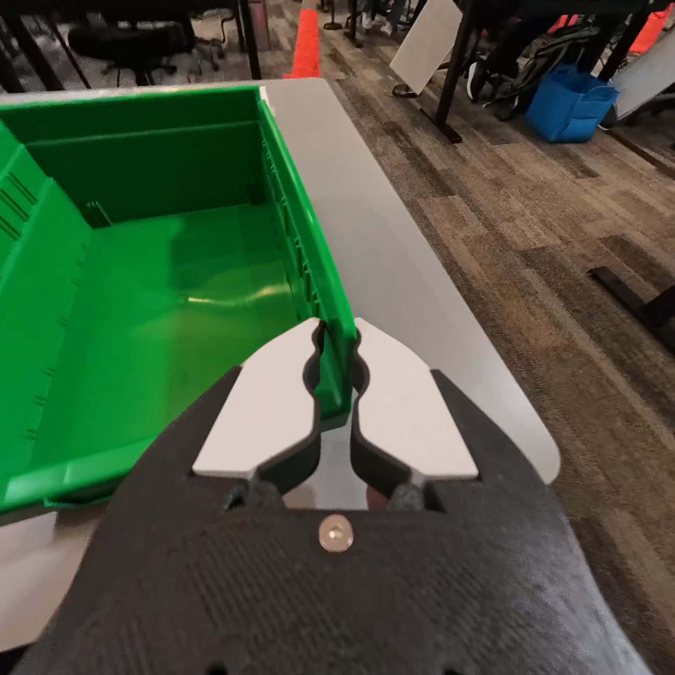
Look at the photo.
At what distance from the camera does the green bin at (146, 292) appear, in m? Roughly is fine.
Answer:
It's about 0.25 meters away.
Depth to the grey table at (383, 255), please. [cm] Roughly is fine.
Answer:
Looks like 28 centimeters.
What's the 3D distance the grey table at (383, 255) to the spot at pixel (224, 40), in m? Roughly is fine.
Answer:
roughly 4.50 meters
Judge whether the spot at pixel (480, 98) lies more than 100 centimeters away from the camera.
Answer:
Yes.
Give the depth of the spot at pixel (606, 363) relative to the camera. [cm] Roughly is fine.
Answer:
It's about 101 centimeters away.
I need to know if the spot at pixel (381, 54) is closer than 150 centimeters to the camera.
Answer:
No.
